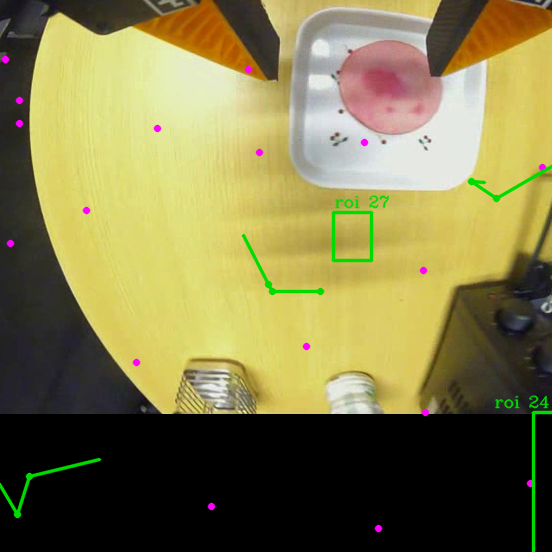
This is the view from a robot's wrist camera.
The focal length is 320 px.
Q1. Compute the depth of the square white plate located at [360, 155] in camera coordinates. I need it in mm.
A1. 243mm

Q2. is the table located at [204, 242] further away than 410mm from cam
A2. no

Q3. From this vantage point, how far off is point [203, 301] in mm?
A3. 295mm

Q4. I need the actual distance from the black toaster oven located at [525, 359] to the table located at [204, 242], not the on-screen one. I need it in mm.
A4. 290mm

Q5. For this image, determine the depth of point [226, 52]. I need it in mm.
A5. 118mm

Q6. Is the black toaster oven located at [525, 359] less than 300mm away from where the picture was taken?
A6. yes

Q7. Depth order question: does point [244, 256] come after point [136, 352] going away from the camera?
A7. no

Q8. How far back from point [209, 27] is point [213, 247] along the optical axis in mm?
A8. 178mm

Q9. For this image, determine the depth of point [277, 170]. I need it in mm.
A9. 251mm

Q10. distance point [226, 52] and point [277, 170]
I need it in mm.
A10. 141mm

